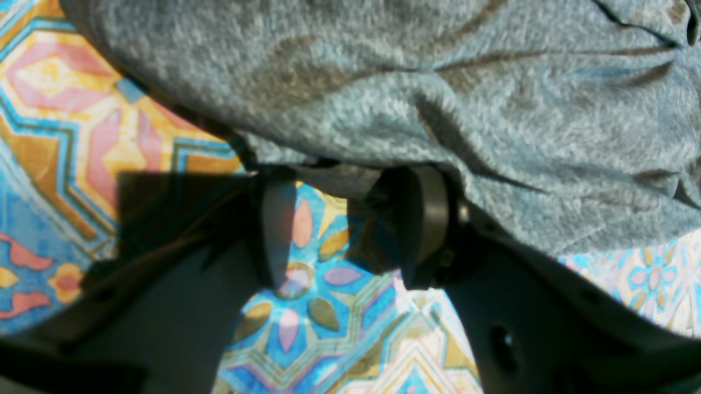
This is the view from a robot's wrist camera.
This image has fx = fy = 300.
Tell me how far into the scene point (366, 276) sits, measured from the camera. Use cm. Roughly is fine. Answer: 13
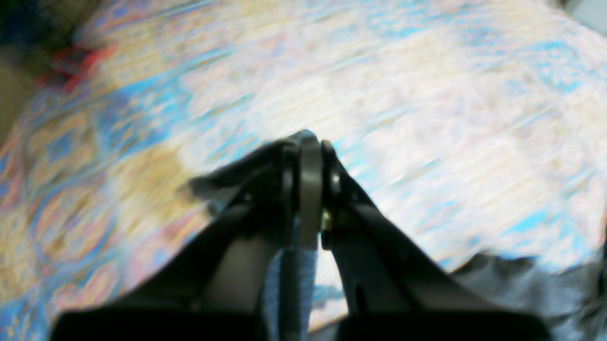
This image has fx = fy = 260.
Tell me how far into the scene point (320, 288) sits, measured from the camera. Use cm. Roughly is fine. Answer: 27
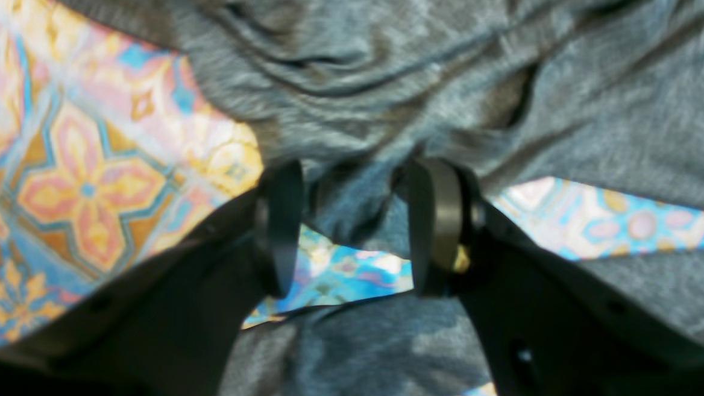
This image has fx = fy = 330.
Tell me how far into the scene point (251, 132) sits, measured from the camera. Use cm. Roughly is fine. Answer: 18
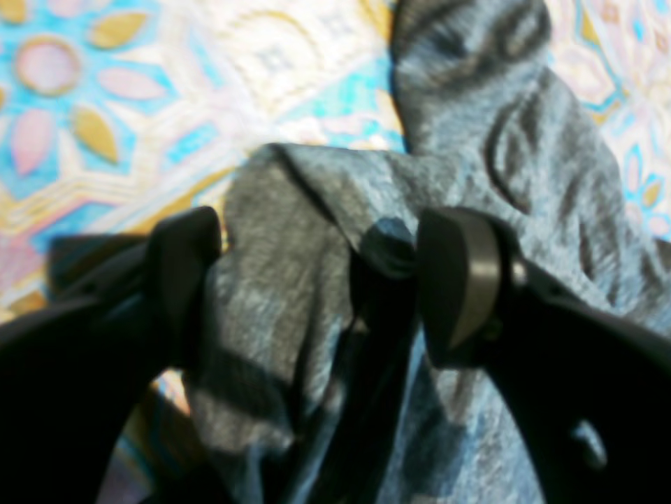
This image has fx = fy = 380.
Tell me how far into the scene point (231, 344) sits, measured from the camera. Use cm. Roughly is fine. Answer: 10
